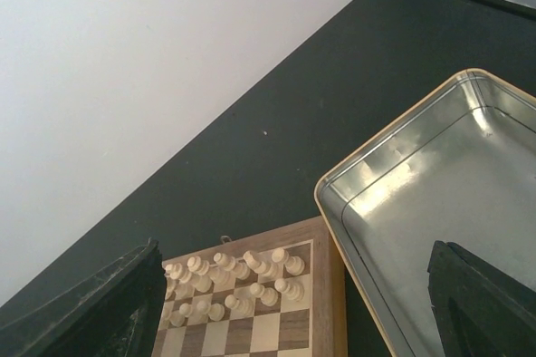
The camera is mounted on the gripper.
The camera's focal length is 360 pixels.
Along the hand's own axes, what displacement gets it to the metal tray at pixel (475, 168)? 16.0 cm to the right, 8.6 cm down and 19.8 cm forward
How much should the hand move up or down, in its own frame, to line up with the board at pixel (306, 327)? 19.1 cm down
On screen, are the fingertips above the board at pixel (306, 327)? yes
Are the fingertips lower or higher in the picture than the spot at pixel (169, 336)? higher
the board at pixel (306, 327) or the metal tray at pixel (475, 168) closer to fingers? the board
